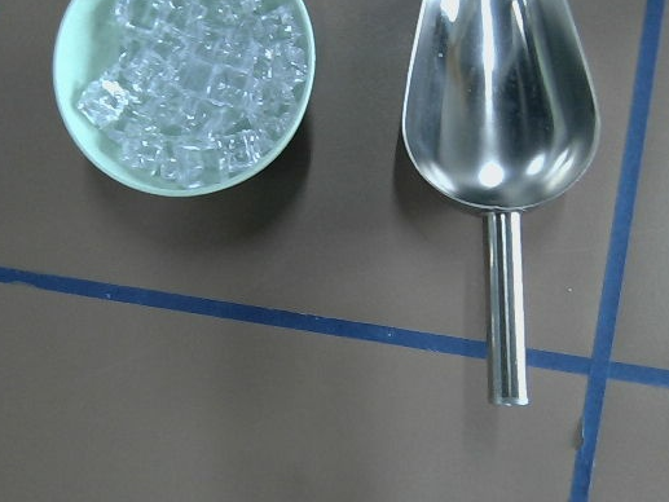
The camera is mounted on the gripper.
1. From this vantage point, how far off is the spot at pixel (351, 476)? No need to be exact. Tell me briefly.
The depth of the spot at pixel (351, 476) is 0.34 metres.
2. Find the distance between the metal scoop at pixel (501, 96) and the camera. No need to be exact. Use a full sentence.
From the look of it, the metal scoop at pixel (501, 96) is 0.31 metres from the camera.
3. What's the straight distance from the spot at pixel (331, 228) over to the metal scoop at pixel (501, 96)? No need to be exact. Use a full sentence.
The distance separating the spot at pixel (331, 228) and the metal scoop at pixel (501, 96) is roughly 0.12 metres.
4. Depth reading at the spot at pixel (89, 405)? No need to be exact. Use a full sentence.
Looking through the camera, the spot at pixel (89, 405) is about 0.36 metres away.
